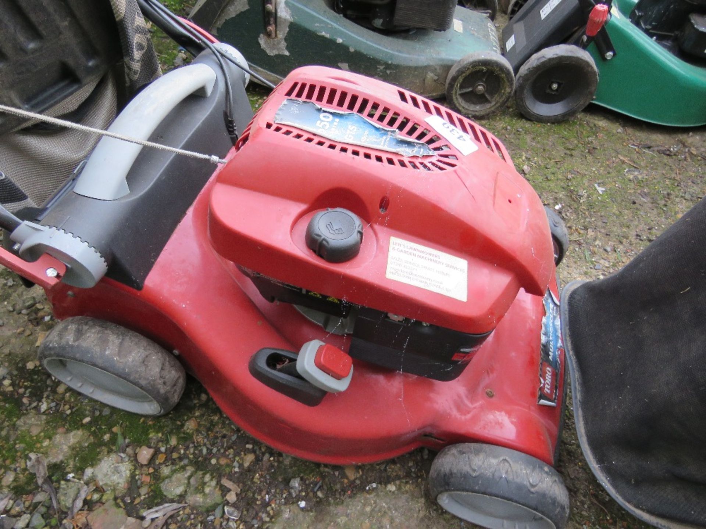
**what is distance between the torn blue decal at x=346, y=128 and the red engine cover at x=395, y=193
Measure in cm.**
Roughly 10.2 cm

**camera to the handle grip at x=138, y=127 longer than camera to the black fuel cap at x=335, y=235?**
Yes

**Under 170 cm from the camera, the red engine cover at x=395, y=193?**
Yes

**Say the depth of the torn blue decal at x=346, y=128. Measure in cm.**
Roughly 77.9 cm

